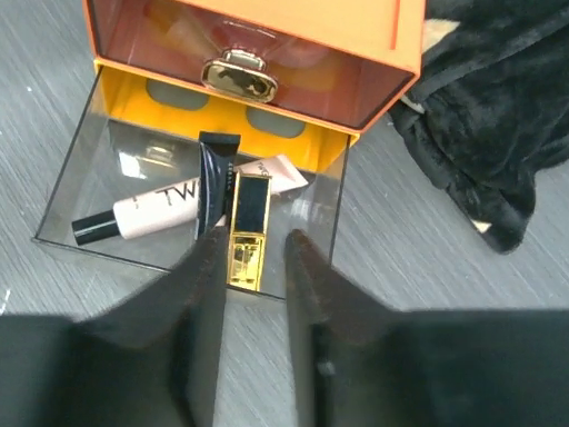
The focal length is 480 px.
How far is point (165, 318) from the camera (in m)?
0.08
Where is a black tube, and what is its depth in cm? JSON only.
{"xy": [218, 142], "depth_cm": 29.1}
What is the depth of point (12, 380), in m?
0.03
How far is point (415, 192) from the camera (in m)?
0.46
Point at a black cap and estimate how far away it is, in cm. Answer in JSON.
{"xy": [93, 228], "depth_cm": 29.0}
